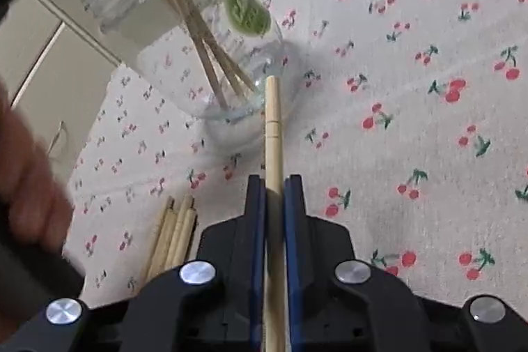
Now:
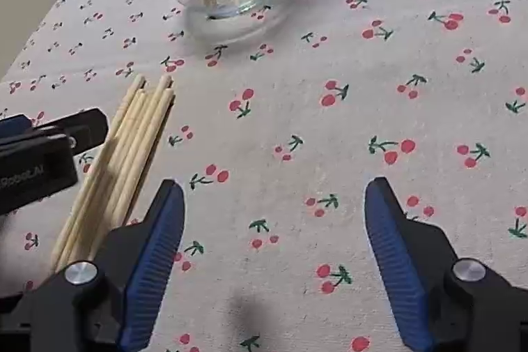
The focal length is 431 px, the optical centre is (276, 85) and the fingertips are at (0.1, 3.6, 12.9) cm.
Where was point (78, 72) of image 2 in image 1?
[120, 192]
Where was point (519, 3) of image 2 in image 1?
out of view
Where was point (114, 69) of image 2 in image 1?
[149, 187]
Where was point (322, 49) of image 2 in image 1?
[324, 148]
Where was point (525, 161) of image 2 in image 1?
out of view
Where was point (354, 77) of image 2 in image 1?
[356, 179]
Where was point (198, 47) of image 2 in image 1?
[217, 156]
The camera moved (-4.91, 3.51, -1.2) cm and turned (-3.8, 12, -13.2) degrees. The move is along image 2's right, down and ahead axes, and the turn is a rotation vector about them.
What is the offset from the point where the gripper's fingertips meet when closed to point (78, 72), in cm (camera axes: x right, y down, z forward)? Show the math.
Match in image 1: (120, 192)
Lens distortion: noticeable, but triangulation still works here
With the camera's turn undone = (120, 192) rotated by (3.8, -12, 13.2) degrees = (-9, 119)
Shift in x = -9 - 78 = -87 px
Pixels from centre = -9 - 276 = -285 px
Depth = (focal length · move right - pixels from centre · move ahead) / shift = (431 · (-4.91) - (-285) · (-1.2)) / (-87) = (-2116.21 - 342) / (-87) = -2458.21 / (-87) = 28.3 cm
Right of the camera ≈ -14.1 cm
Down from the camera ≈ -0.9 cm
Offset = (right, down, depth) - fingertips = (-14.1, -0.9, 28.3) - (0.1, 3.6, 12.9) = (-14.2, -4.5, 15.4) cm
Between the fingers? no
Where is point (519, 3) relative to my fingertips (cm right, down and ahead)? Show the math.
Match in image 1: out of view, so can't triangulate
Estimated depth ≈ 19.2 cm
Right of the camera ≈ 12.5 cm
Down from the camera ≈ -4.2 cm
Offset = (right, down, depth) - fingertips = (12.5, -4.2, 19.2) - (0.1, 3.6, 12.9) = (12.4, -7.8, 6.3) cm
Between the fingers? no
